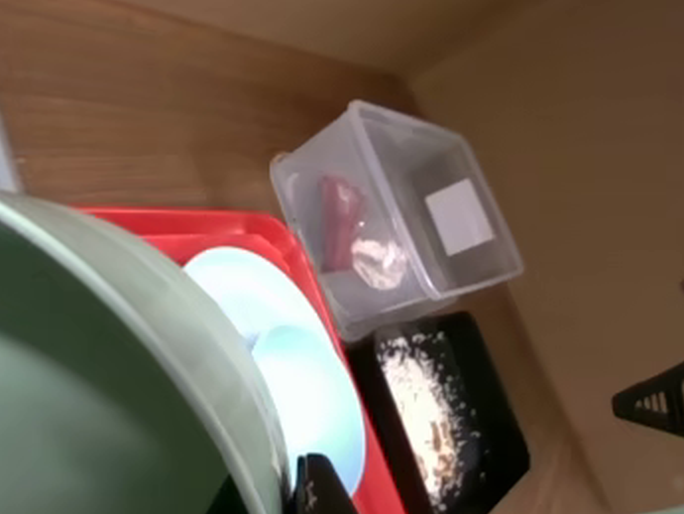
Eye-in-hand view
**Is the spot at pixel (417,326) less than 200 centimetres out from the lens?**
Yes.

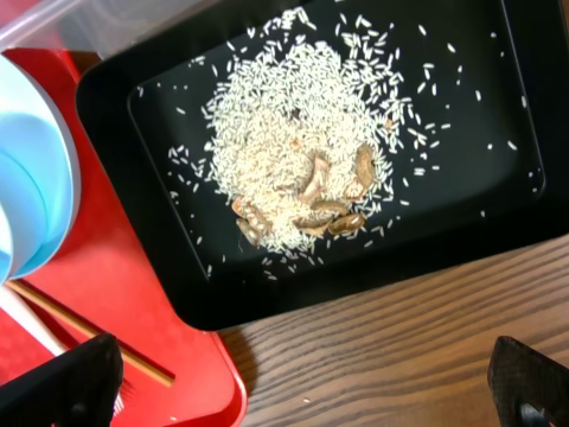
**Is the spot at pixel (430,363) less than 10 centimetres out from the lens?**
No.

